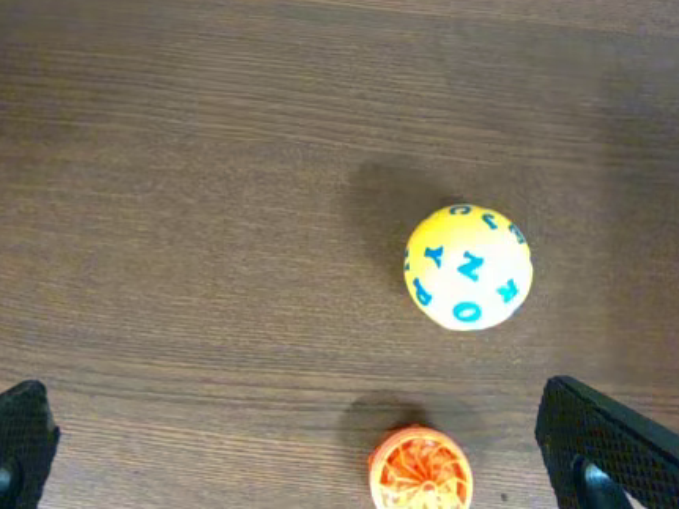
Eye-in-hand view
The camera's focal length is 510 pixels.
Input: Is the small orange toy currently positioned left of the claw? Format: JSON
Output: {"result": false}
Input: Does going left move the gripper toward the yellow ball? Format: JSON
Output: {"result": false}
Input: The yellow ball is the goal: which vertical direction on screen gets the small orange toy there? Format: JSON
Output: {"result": "up"}
